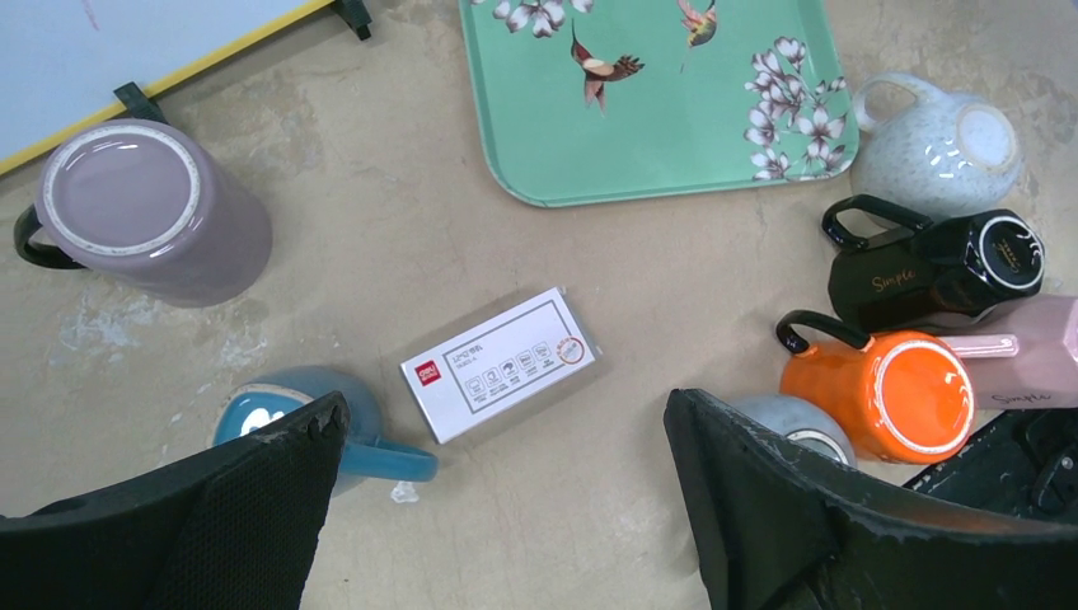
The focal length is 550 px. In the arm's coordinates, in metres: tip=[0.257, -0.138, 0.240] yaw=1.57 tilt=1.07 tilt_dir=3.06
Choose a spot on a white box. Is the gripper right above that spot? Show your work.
White box: pixel (504, 361)
Spot straight below the gripper: (484, 423)
Gap right in the picture: about 0.011 m
Gap up in the picture: about 0.039 m
Picture right, in the arm's axes = (cos(yaw), sin(yaw)) = (cos(1.57), sin(1.57)) = (0.001, 1.000)
Picture up, in the arm's axes = (-sin(yaw), cos(yaw)) = (-1.000, 0.001)
Move = gap right * picture right + gap up * picture up = 0.011 * (0.001, 1.000) + 0.039 * (-1.000, 0.001) = (-0.039, 0.011) m
Target = tip + move = (0.257, -0.138) + (-0.039, 0.011) = (0.218, -0.127) m
Length of the move = sqrt((-0.039)^2 + 0.011^2) = 0.041 m
Lined up (within 0.02 m)? 0.041 >= 0.02, so no
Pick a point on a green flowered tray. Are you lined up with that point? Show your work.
Green flowered tray: pixel (648, 98)
Spot straight below the gripper: (484, 423)
Gap right in the picture: about 0.122 m
Gap up in the picture: about 0.253 m
Picture right, in the arm's axes = (cos(yaw), sin(yaw)) = (cos(1.57), sin(1.57)) = (0.001, 1.000)
Picture up, in the arm's axes = (-sin(yaw), cos(yaw)) = (-1.000, 0.001)
Move = gap right * picture right + gap up * picture up = 0.122 * (0.001, 1.000) + 0.253 * (-1.000, 0.001) = (-0.253, 0.122) m
Target = tip + move = (0.257, -0.138) + (-0.253, 0.122) = (0.004, -0.016) m
Length of the move = sqrt((-0.253)^2 + 0.122^2) = 0.281 m
Lined up (within 0.02 m)? 0.281 >= 0.02, so no
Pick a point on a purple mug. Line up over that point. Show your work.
Purple mug: pixel (144, 210)
Spot straight below the gripper: (484, 423)
Gap right in the picture: about -0.177 m
Gap up in the picture: about 0.102 m
Picture right, in the arm's axes = (cos(yaw), sin(yaw)) = (cos(1.57), sin(1.57)) = (0.001, 1.000)
Picture up, in the arm's axes = (-sin(yaw), cos(yaw)) = (-1.000, 0.001)
Move = gap right * picture right + gap up * picture up = -0.177 * (0.001, 1.000) + 0.102 * (-1.000, 0.001) = (-0.102, -0.177) m
Target = tip + move = (0.257, -0.138) + (-0.102, -0.177) = (0.155, -0.315) m
Length of the move = sqrt((-0.102)^2 + (-0.177)^2) = 0.204 m
Lined up before moving (within 0.02 m)? 0.204 >= 0.02, so no
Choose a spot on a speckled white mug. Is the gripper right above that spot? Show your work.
Speckled white mug: pixel (937, 164)
Spot straight below the gripper: (484, 423)
Gap right in the picture: about 0.307 m
Gap up in the picture: about 0.178 m
Picture right, in the arm's axes = (cos(yaw), sin(yaw)) = (cos(1.57), sin(1.57)) = (0.001, 1.000)
Picture up, in the arm's axes = (-sin(yaw), cos(yaw)) = (-1.000, 0.001)
Move = gap right * picture right + gap up * picture up = 0.307 * (0.001, 1.000) + 0.178 * (-1.000, 0.001) = (-0.178, 0.307) m
Target = tip + move = (0.257, -0.138) + (-0.178, 0.307) = (0.079, 0.169) m
Length of the move = sqrt((-0.178)^2 + 0.307^2) = 0.355 m
Lined up (within 0.02 m)? 0.355 >= 0.02, so no
